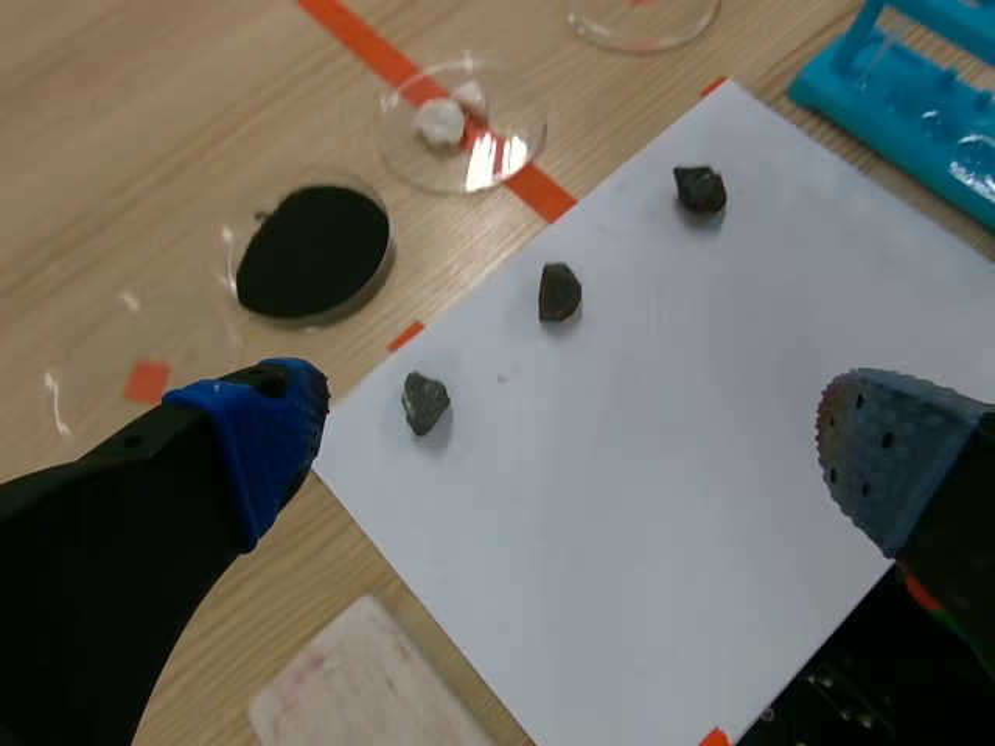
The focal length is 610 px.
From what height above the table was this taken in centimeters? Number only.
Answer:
25.9
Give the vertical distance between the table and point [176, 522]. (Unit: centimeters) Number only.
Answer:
18.0
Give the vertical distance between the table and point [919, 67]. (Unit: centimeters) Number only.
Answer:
1.5
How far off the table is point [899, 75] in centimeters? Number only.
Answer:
1.5
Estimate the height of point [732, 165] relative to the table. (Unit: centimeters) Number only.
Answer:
0.0
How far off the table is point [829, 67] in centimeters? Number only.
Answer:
1.6
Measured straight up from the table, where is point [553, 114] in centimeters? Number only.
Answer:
0.0
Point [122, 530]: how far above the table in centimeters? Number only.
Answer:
19.0
